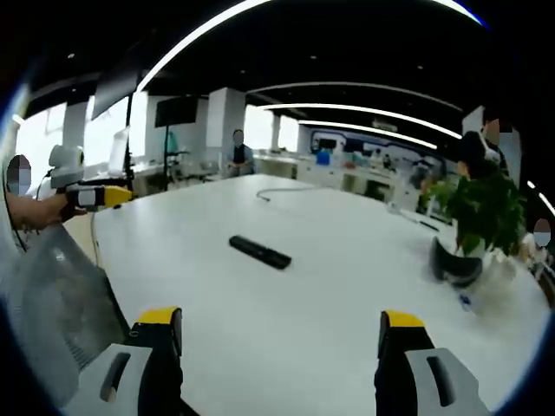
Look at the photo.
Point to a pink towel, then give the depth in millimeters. The camera can't see the pink towel from here.
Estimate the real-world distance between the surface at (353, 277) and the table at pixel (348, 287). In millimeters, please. 35 mm.
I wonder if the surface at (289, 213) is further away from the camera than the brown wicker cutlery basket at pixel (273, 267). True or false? I'd need a view that shows the brown wicker cutlery basket, and this one doesn't.
